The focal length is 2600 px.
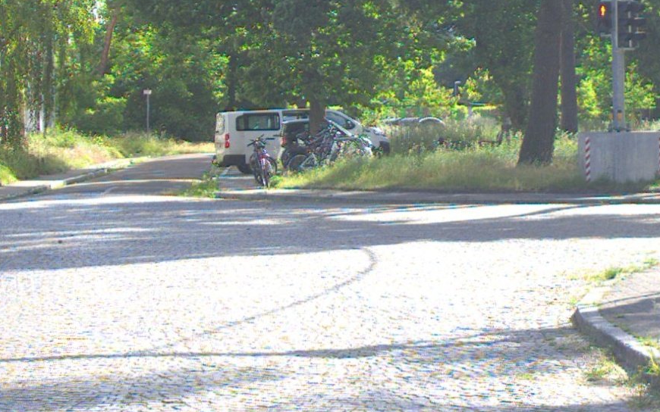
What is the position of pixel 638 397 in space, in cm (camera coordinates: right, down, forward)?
(172, 107, 1456)

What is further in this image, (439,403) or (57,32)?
(57,32)

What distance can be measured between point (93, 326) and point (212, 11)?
47.4 meters

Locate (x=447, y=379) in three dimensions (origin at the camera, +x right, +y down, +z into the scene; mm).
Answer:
(685, 1008, 15170)

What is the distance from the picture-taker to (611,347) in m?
17.5

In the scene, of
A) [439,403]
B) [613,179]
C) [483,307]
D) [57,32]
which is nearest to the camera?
[439,403]

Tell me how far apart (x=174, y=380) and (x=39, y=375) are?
1.01 m

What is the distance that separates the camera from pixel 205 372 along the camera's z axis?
15.8 m

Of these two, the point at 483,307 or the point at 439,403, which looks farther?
the point at 483,307

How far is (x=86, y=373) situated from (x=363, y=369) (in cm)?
169

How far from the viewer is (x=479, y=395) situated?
14.5m

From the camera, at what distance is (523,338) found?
18.3 metres

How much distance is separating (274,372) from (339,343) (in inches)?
84.9

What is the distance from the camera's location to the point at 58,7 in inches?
3050

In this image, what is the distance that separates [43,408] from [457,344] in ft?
14.8

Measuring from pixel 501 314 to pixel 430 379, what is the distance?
5.23 metres

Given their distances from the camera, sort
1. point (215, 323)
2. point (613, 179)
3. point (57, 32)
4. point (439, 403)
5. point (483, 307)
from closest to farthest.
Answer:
point (439, 403) < point (215, 323) < point (483, 307) < point (613, 179) < point (57, 32)

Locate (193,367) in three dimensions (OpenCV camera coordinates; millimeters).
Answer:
(-847, 997, 16156)

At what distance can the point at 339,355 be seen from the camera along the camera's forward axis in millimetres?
16892

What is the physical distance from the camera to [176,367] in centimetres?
1613

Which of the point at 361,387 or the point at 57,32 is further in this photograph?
the point at 57,32

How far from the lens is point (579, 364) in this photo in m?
16.5

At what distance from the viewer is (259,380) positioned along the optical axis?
15.2m
